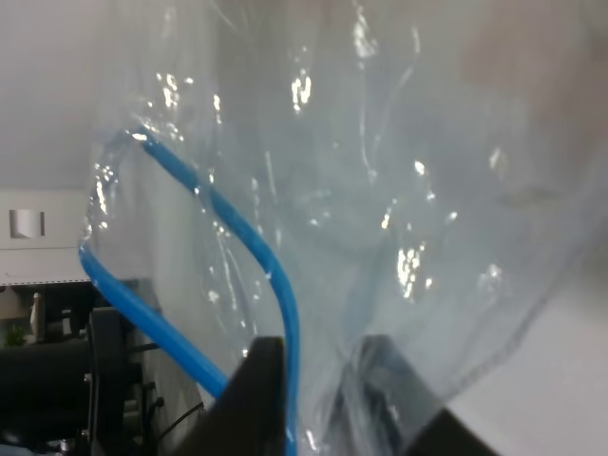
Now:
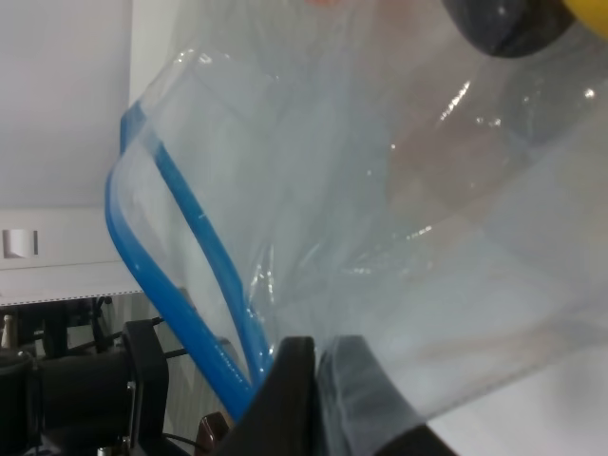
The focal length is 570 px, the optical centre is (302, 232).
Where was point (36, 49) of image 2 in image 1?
[21, 26]
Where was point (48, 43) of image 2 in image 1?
[33, 20]
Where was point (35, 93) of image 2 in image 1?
[21, 71]
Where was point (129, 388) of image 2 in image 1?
[86, 380]
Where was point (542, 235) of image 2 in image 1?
[453, 241]
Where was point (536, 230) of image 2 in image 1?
[447, 235]
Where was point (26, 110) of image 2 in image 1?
[12, 89]
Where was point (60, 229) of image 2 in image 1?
[65, 211]
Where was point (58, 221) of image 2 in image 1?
[64, 203]
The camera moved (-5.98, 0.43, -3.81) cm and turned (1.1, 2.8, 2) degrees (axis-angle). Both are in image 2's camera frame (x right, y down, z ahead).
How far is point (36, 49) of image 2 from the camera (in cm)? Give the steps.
Match in image 1: (21, 26)
Lens distortion: small
Corrected for the turn = (21, 26) rotated by (-1.1, -2.8, -2) degrees = (-20, 44)
Parallax in x = -20 - 36 = -56 px
Pixels from centre = -20 - 302 = -322 px
Depth = (focal length * move right - pixels from centre * move ahead) / parallax = (570 * (-5.98) - (-322) * (-3.81)) / (-56) = (-3408.6 - 1226.82) / (-56) = -4635.42 / (-56) = 82.8 cm
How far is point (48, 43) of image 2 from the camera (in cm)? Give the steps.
Match in image 1: (33, 20)
Lens distortion: small
Corrected for the turn = (33, 20) rotated by (-1.1, -2.8, -2) degrees = (-7, 37)
Parallax in x = -7 - 48 = -55 px
Pixels from centre = -7 - 302 = -309 px
Depth = (focal length * move right - pixels from centre * move ahead) / parallax = (570 * (-5.98) - (-309) * (-3.81)) / (-55) = (-3408.6 - 1177.29) / (-55) = -4585.89 / (-55) = 83.4 cm
